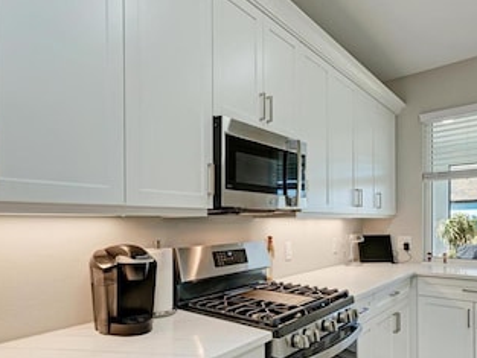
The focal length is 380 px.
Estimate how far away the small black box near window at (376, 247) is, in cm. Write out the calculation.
Endpoints: (357, 248), (393, 248)
Physical span ≈ 34.0 cm
Span in pixels = 393 - 357 = 36 px
Depth = focal length · physical span / span in pixels = 380 · 34.0 / 36 = 358.9 cm
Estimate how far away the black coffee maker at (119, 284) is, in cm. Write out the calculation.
Endpoints: (123, 244), (123, 336)
Physical span ≈ 33.4 cm
Span in pixels = 336 - 244 = 92 px
Depth = focal length · physical span / span in pixels = 380 · 33.4 / 92 = 138.0 cm
